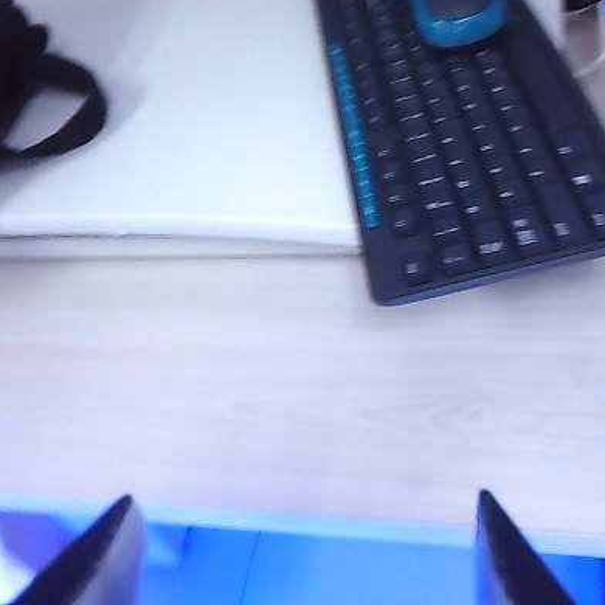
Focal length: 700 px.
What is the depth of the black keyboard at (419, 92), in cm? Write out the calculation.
Real span: about 14.5 cm
Edge pixels: (336, 113), (562, 58)
Span in the image = sqrt((562 - 336)^2 + (113 - 58)^2) = 233 px
Depth = focal length * real span / span in the image = 700 * 14.5 / 233 = 43.6 cm
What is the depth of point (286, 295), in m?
0.455
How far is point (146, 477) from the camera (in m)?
0.385
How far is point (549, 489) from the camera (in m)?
0.340
